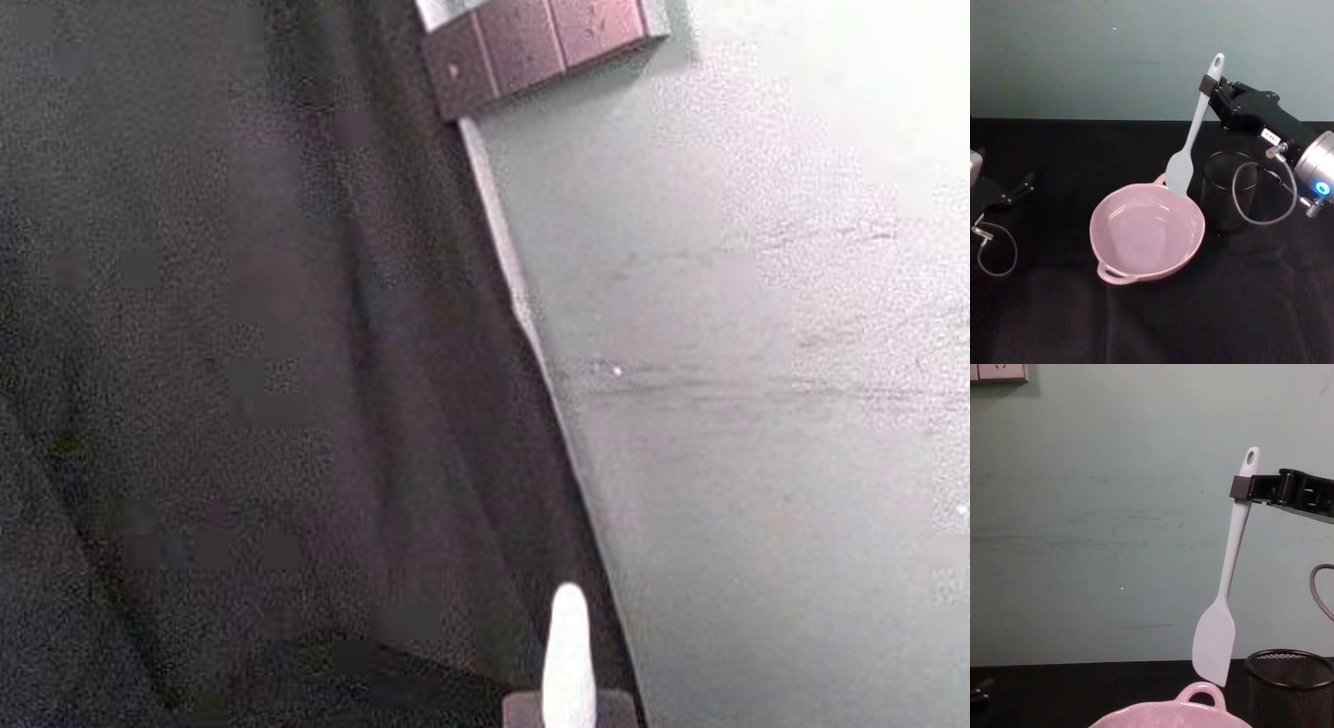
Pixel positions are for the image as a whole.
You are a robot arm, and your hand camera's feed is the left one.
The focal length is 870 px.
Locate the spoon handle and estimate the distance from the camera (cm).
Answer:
(566, 686), 14.8 cm

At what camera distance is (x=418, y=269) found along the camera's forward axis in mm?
937

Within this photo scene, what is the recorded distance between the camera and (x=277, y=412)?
90.2 cm

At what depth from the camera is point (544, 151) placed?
2.905 ft

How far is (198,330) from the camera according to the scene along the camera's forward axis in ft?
2.807

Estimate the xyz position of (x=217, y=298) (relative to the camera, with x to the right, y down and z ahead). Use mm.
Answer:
(-264, -65, 862)

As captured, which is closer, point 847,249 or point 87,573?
point 847,249

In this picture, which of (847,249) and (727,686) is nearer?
(847,249)

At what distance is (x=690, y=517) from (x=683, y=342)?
0.200 m

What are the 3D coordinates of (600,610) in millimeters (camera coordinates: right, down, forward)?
(137, 289, 1003)

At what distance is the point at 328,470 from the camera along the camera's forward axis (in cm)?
93.3

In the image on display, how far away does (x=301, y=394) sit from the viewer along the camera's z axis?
35.92 inches

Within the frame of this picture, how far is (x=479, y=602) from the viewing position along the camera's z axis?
3.286 feet

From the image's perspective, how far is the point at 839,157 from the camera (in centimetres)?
68.3

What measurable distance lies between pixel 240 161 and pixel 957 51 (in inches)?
24.76

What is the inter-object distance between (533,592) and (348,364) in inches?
13.45

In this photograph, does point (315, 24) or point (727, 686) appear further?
point (727, 686)

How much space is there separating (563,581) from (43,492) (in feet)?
1.797
